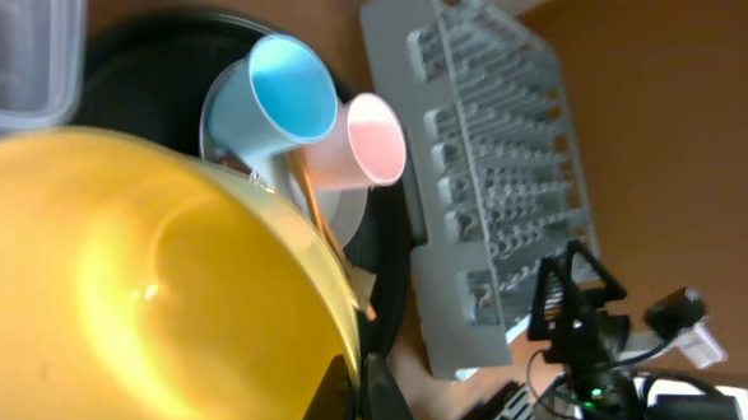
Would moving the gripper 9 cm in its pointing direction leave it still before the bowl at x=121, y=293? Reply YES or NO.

NO.

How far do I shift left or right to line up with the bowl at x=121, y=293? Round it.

Left 3 in.

